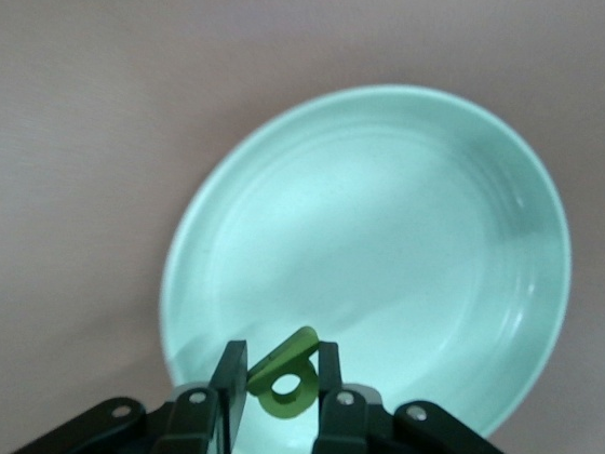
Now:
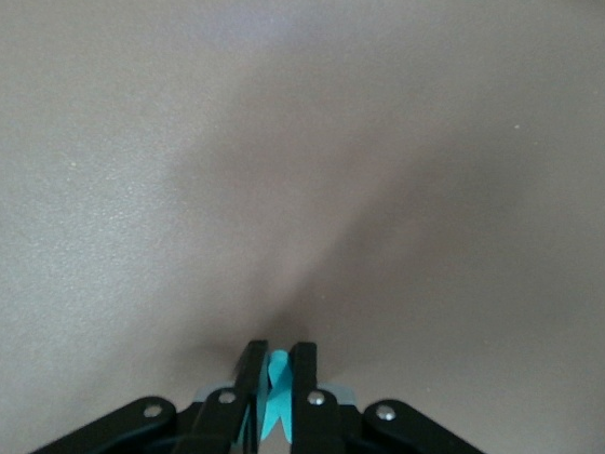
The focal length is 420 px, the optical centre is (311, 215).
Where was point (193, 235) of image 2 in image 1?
out of view
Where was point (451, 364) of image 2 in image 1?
out of view
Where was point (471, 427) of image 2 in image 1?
out of view
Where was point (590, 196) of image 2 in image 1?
out of view
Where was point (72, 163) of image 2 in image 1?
out of view
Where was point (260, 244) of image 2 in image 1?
out of view
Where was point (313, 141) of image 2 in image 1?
out of view
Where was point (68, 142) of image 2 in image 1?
out of view
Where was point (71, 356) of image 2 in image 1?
out of view
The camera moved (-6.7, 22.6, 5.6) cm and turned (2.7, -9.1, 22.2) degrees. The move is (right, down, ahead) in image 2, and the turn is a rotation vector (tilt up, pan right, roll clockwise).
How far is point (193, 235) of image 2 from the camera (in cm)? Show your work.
Match in image 1: out of view, so can't triangulate
Depth by eye ≈ 15.4 cm
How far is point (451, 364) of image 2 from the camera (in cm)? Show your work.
Match in image 1: out of view, so can't triangulate
Depth by eye ≈ 16.8 cm
